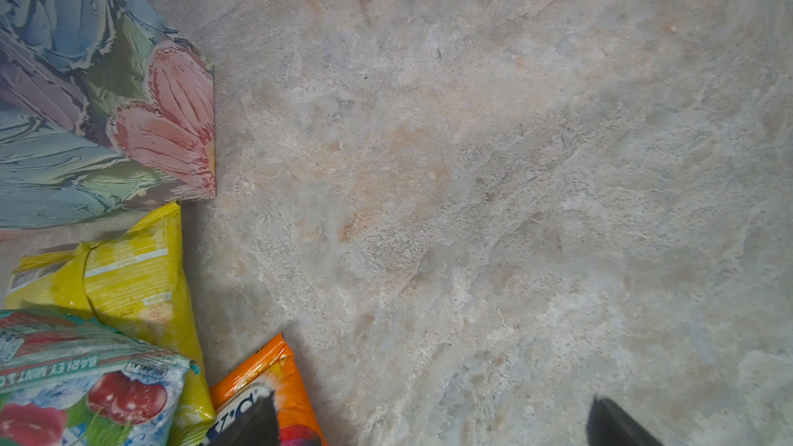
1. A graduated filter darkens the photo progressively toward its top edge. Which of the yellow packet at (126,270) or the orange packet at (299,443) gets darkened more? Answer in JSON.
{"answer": "the yellow packet"}
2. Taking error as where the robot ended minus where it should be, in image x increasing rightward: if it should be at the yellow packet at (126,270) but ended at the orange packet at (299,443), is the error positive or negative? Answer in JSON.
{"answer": "positive"}
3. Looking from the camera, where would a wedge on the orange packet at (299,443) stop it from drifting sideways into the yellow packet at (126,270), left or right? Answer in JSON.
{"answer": "left"}
